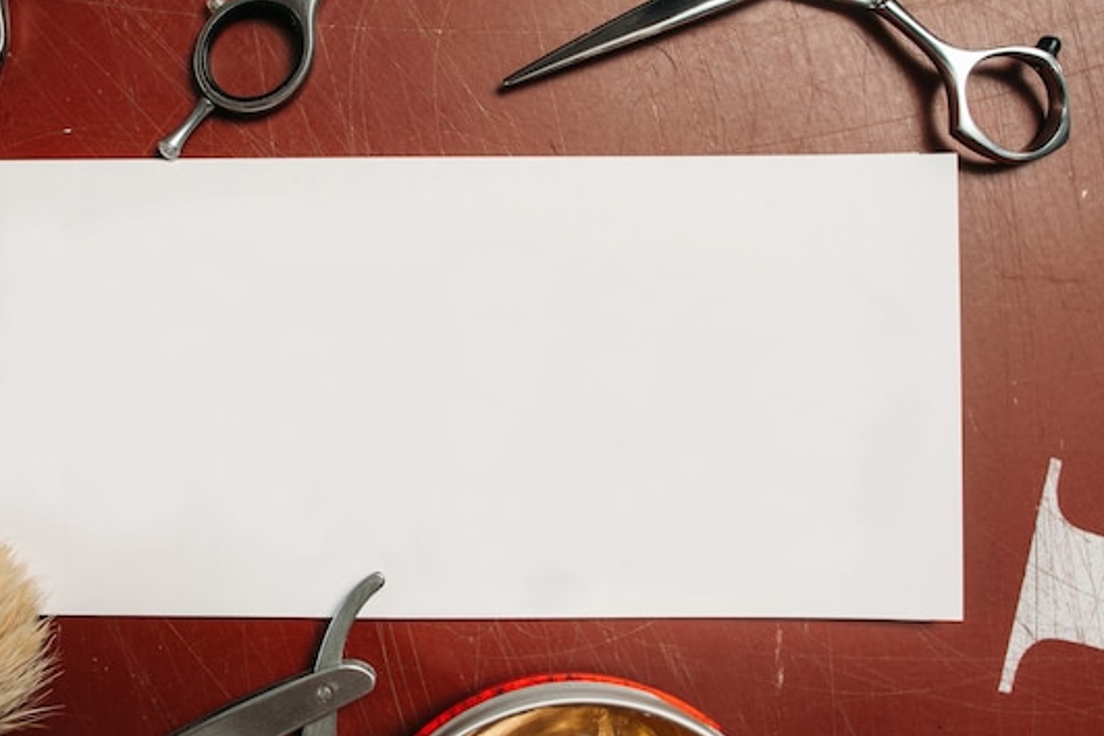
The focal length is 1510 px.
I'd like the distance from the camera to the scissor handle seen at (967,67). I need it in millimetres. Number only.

339

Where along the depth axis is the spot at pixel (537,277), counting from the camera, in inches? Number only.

13.8

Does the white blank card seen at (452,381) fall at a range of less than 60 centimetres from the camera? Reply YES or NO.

YES

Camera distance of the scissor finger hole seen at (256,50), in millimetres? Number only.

349

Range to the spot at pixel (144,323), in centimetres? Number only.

35.3

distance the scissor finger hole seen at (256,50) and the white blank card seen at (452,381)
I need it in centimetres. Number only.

8.9

